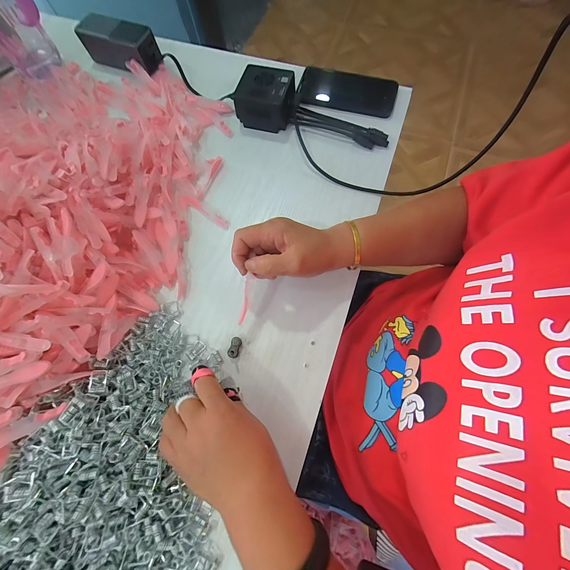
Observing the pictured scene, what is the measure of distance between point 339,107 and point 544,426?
1.523ft

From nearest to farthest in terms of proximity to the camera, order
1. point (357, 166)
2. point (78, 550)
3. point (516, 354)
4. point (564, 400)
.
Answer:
point (564, 400)
point (516, 354)
point (78, 550)
point (357, 166)

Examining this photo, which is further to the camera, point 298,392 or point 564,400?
point 298,392

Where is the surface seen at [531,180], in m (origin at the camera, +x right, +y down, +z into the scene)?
(0.214, -0.091, 0.222)

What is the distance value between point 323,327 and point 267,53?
209.2cm

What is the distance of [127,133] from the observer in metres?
0.374

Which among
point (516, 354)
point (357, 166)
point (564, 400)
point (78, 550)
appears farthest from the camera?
point (357, 166)

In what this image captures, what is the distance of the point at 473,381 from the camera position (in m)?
0.196

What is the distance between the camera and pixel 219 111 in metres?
0.417

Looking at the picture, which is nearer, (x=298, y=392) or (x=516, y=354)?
(x=516, y=354)

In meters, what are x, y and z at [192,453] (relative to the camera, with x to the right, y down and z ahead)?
(-0.076, 0.139, 0.210)

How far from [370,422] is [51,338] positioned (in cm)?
34.4

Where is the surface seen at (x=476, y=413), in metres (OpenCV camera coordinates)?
(0.140, 0.094, 0.186)

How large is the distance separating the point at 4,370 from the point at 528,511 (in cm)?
40.9

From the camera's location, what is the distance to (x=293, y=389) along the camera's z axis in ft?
0.947

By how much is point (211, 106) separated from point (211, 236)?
0.231 m

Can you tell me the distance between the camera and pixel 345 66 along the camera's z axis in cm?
192.0

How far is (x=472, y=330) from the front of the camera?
20.9cm

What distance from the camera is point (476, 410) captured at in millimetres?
187

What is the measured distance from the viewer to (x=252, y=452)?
0.699 ft

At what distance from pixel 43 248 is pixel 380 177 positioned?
0.449m

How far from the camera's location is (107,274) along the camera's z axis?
0.943ft

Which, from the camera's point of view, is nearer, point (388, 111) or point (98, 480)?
point (98, 480)
